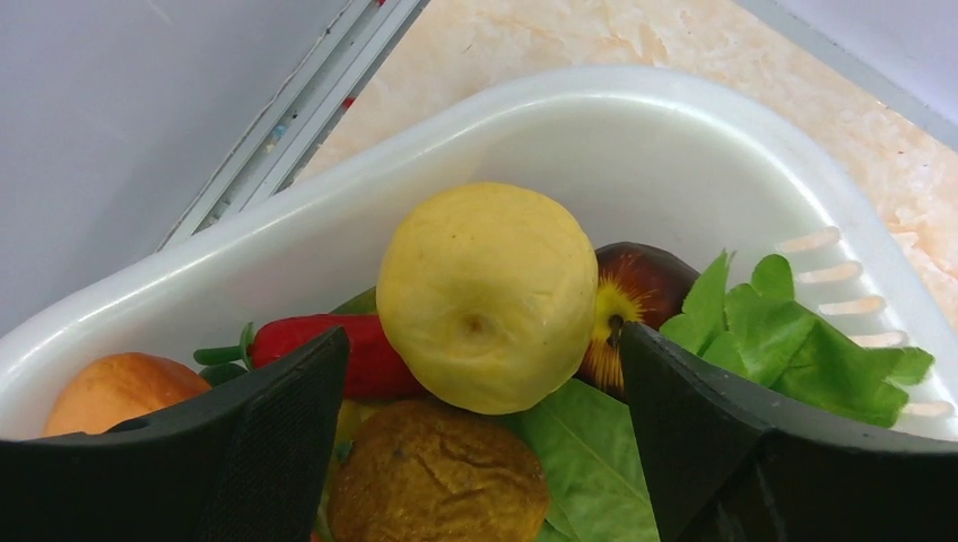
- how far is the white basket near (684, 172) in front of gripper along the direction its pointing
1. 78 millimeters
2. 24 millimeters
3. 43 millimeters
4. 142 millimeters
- 3. 43 millimeters
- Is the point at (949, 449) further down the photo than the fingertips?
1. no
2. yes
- 2. yes
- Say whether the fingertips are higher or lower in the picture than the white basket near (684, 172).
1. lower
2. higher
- 1. lower
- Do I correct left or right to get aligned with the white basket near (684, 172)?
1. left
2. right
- 2. right
